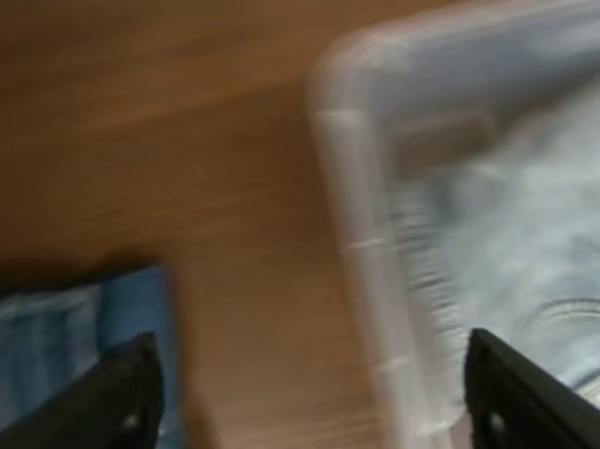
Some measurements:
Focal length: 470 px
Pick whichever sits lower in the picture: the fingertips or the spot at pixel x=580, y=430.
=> The spot at pixel x=580, y=430.
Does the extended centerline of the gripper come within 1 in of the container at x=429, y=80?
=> No.
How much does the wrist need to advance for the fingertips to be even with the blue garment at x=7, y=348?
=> About 7 in.
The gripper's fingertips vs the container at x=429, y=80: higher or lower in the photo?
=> Lower.
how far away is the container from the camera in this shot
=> About 10 in.
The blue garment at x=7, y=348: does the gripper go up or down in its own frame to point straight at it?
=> Down.
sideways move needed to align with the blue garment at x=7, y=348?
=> 8 in left.
